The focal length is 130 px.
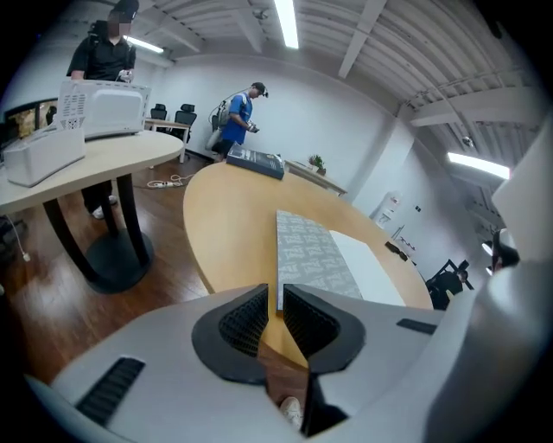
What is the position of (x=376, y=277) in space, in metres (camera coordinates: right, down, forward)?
(0.213, 0.121, 0.230)

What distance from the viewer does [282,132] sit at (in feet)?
7.609

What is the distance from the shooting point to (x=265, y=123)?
2274 millimetres

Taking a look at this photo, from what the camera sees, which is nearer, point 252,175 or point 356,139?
point 252,175

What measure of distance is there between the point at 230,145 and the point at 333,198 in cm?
170.2

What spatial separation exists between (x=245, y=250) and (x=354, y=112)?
3.113m

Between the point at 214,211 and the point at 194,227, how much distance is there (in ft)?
0.184

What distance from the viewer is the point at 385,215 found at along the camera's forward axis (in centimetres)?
235.9

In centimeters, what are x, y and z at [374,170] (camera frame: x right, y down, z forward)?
(186.8, -97.9, 208.2)

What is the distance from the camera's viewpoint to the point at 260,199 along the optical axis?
1.058 feet

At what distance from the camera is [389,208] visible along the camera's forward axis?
2.304m

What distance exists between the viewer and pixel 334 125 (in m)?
2.059

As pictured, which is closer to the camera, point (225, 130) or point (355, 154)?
point (225, 130)

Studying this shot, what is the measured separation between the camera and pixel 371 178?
2.160m

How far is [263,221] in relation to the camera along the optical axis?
0.246 meters

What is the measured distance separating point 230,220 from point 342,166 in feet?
9.328

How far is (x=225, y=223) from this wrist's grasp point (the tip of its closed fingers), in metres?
0.133

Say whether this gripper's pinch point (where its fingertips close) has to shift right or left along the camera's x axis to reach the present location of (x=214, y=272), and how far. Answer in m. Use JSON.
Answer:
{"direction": "left", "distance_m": 0.074}

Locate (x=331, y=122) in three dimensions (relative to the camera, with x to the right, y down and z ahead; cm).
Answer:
(103.3, -190.8, 204.7)

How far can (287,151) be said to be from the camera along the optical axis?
2.483 meters

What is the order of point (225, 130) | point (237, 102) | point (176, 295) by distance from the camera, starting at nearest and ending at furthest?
point (176, 295)
point (237, 102)
point (225, 130)

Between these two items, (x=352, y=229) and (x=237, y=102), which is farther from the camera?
(x=237, y=102)

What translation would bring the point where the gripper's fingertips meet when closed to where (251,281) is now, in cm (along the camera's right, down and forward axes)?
(-3.8, 1.4, 2.6)

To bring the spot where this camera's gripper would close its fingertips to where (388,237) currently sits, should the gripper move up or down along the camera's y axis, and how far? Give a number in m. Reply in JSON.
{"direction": "down", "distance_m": 0.040}

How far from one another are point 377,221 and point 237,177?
10.275 ft

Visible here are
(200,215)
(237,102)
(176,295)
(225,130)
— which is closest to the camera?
(200,215)

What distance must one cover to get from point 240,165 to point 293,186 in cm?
24.6
